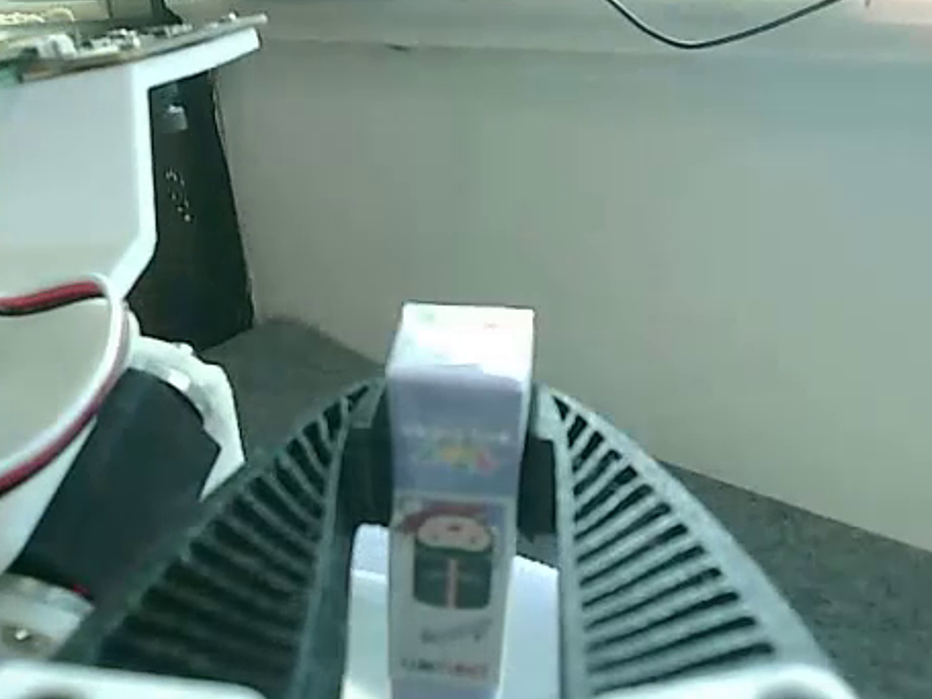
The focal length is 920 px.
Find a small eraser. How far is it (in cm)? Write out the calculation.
Position in the image: (445, 417)
Edges: (393, 508), (516, 516)
Span in pixels = sqrt((516 - 393)^2 + (516 - 508)^2) = 123 px
Real span: about 1.6 cm
Distance = focal length * real span / span in pixels = 920 * 1.6 / 123 = 12.0 cm
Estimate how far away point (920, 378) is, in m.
0.420
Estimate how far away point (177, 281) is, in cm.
73.1
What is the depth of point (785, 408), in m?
0.471
